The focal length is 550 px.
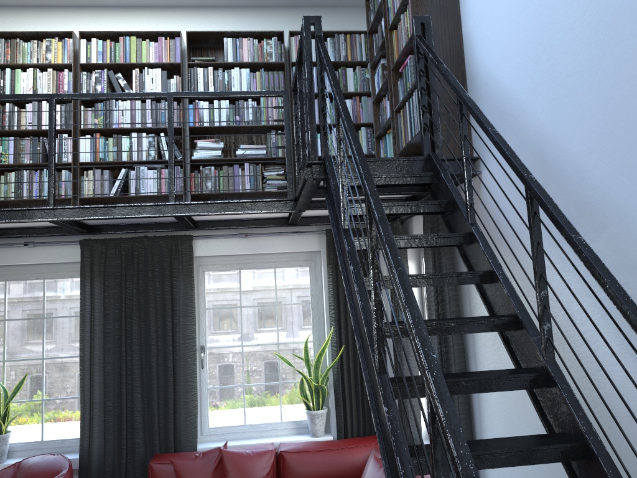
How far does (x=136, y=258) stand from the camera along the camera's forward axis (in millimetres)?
4669

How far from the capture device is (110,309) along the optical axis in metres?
4.59

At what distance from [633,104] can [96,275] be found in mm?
4122

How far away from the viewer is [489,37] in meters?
2.83

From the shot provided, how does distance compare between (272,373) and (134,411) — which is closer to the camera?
(134,411)

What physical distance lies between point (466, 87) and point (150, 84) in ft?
9.21

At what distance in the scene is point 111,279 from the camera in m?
4.63

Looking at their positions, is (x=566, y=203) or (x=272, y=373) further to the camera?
(x=272, y=373)

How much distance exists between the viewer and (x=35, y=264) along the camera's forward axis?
481cm

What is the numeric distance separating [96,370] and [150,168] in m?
1.72

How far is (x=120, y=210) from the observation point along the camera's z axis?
392 cm

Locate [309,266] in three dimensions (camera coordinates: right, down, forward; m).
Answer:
(-0.08, 0.46, 5.05)

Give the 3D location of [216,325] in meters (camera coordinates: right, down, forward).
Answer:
(-0.91, 0.96, 4.91)

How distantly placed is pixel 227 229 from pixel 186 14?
205cm

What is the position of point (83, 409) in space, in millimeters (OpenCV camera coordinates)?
(-1919, 1572, 4494)

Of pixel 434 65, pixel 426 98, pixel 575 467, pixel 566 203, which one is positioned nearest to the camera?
pixel 575 467

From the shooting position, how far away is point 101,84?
4.69m

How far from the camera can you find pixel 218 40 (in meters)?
4.99

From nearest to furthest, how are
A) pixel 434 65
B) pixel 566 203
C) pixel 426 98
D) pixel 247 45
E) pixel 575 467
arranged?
pixel 575 467 < pixel 566 203 < pixel 434 65 < pixel 426 98 < pixel 247 45

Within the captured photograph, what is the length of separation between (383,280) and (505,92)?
1.47m

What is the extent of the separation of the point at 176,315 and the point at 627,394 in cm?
362

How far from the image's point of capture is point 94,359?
4506 millimetres

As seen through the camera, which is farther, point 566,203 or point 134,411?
point 134,411
